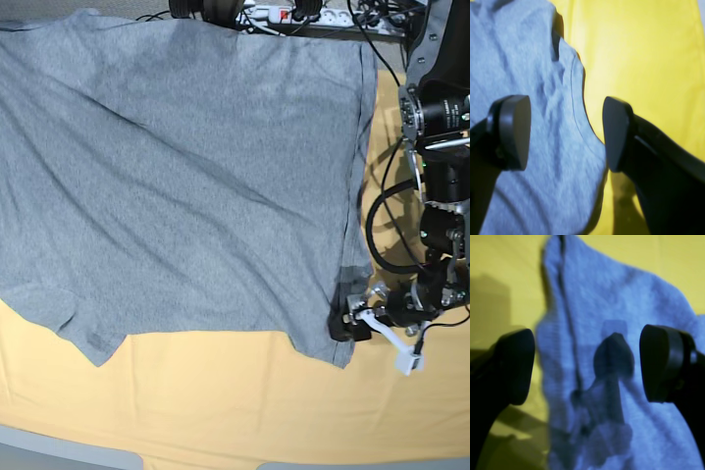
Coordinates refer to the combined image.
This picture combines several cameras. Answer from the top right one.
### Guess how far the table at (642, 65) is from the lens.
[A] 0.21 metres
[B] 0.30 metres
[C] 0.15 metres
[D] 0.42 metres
[B] 0.30 metres

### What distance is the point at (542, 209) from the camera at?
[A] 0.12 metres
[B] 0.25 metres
[B] 0.25 metres

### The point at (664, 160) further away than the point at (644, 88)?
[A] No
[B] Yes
[A] No

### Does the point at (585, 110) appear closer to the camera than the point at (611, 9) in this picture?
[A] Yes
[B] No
[A] Yes

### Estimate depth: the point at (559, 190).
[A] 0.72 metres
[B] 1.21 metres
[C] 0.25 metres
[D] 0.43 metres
[C] 0.25 metres

